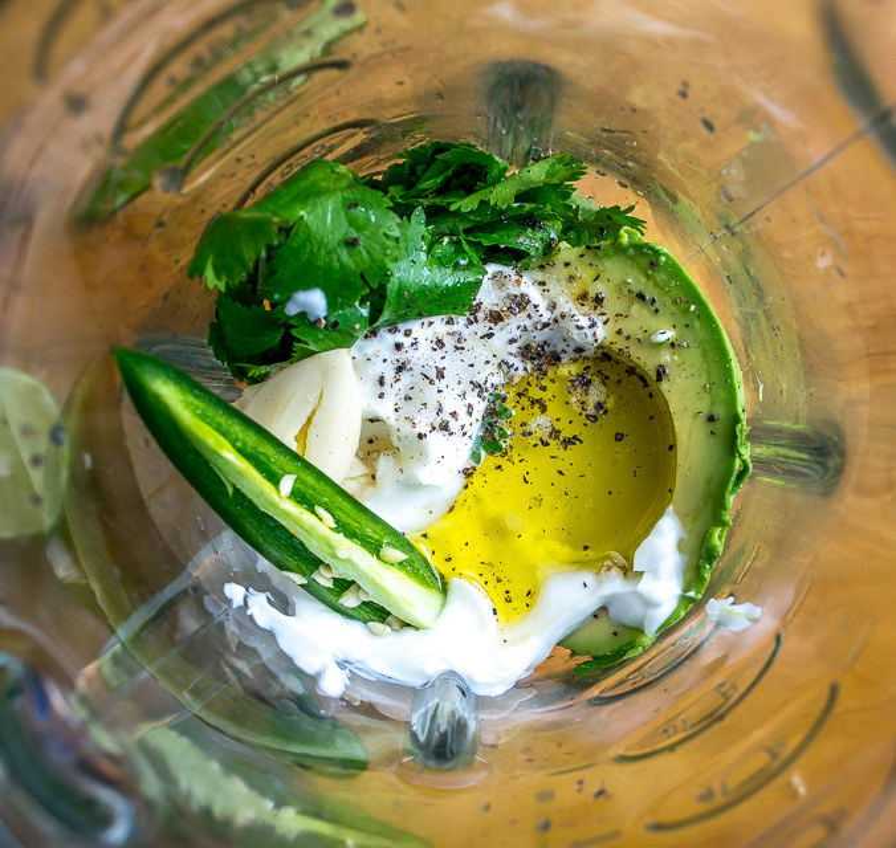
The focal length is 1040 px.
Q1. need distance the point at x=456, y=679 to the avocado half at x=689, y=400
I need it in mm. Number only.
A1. 70

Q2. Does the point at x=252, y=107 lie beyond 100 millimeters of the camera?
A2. Yep

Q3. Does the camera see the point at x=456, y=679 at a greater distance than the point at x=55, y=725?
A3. Yep

